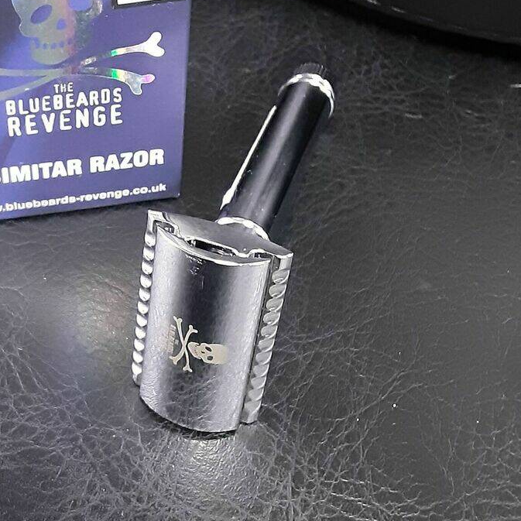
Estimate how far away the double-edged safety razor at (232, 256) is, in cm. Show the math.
Edge pixels: (302, 69), (212, 435)
Real size across the line of sight ≈ 8.0 cm
Size in pixels = √((302 - 212)² + (435 - 69)²) = 377 px
Focal length ≈ 1000 px
Depth = focal length × real size / size in pixels = 1000 × 8.0 / 377 = 21.2 cm
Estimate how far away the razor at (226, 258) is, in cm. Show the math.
Edge pixels: (305, 66), (214, 435)
Real size across the line of sight ≈ 8.1 cm
Size in pixels = √((305 - 214)² + (435 - 66)²) = 380 px
Depth = focal length × real size / size in pixels = 1000 × 8.1 / 380 = 21.3 cm
